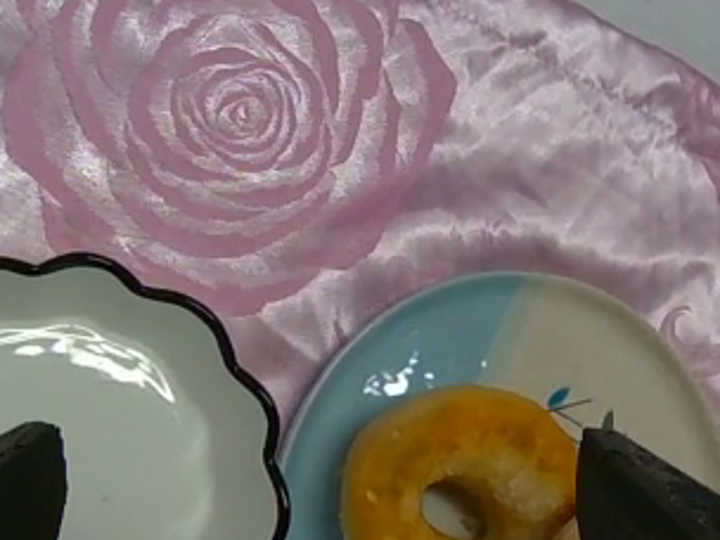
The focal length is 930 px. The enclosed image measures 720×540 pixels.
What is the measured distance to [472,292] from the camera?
0.362m

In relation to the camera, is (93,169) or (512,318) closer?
(93,169)

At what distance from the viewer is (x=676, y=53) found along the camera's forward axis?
42.6 cm

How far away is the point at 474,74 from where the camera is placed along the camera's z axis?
374 mm

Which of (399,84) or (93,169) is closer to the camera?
(93,169)

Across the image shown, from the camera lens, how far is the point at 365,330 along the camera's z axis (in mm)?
340

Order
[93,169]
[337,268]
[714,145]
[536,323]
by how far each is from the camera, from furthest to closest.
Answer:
[714,145] > [536,323] > [337,268] > [93,169]

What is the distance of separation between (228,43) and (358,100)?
0.052m

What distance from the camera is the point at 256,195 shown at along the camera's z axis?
1.112ft

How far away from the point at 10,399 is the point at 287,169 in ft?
0.413

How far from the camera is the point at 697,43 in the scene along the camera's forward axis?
1.416ft

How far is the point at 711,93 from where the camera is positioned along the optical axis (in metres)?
0.409

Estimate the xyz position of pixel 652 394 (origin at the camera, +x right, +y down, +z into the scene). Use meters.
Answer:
(0.123, 0.052, 0.389)

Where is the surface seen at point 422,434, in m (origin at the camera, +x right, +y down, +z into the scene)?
(0.021, 0.055, 0.308)

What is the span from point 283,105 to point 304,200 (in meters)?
0.035

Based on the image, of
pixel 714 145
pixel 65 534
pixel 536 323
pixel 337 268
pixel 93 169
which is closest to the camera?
pixel 65 534

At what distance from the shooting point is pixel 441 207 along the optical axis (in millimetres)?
365

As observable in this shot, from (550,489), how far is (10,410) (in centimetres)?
18.2

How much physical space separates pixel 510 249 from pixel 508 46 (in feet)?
0.267

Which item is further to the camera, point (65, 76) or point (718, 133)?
point (718, 133)

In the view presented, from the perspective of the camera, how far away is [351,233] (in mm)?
350

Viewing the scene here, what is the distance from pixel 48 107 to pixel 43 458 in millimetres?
205

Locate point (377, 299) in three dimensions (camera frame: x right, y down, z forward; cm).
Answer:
(0.7, 1.1, 35.0)
